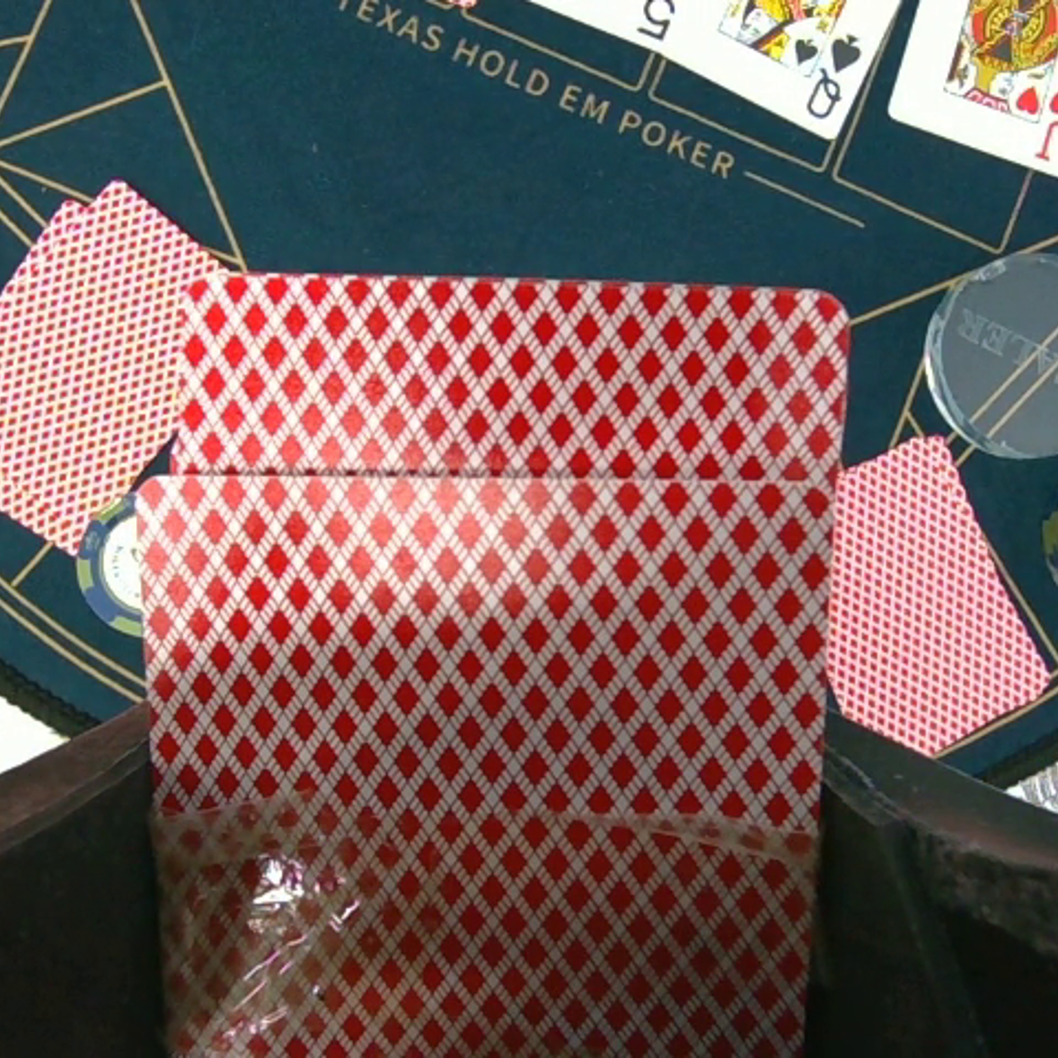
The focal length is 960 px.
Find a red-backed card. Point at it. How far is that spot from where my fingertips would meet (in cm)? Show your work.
Where the fingertips would meet: pixel (480, 657), depth ≈ 14.9 cm
Red-backed card: pixel (362, 373), depth ≈ 8.9 cm
Ahead = object depth − fingertip depth = 8.9 − 14.9 = -6.0 cm
Right of the fingertips ≈ -1.1 cm
Down from the fingertips ≈ -3.4 cm
Straight-line distance = √(ahead² + right² + down²) = √((-6.0)² + (-1.1)² + (-3.4)²) = 7.0 cm
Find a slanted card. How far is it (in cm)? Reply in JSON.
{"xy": [999, 76], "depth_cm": 30.1}
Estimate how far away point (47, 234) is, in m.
0.280
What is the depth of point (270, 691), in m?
0.088
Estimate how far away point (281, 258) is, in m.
0.285
